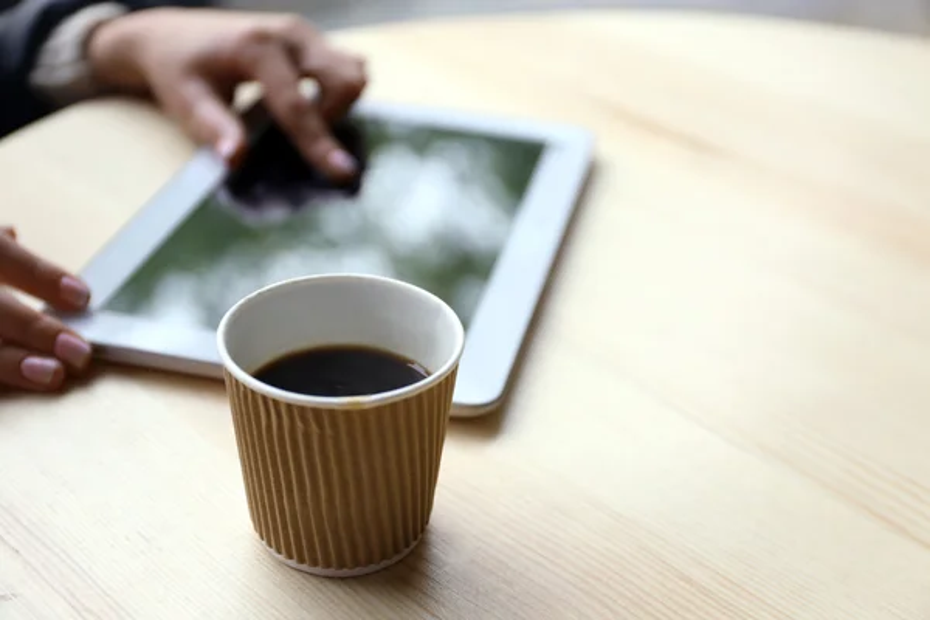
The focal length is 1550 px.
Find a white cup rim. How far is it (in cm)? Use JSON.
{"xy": [338, 400], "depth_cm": 49.8}
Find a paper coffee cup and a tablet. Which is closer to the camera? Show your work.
Paper coffee cup: at (340, 444), depth: about 50.6 cm
Tablet: at (371, 223), depth: about 69.8 cm
Compare the depths: 50.6 < 69.8
Answer: paper coffee cup
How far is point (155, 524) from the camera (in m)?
0.550
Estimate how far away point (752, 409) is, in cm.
61.1
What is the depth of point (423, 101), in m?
0.817
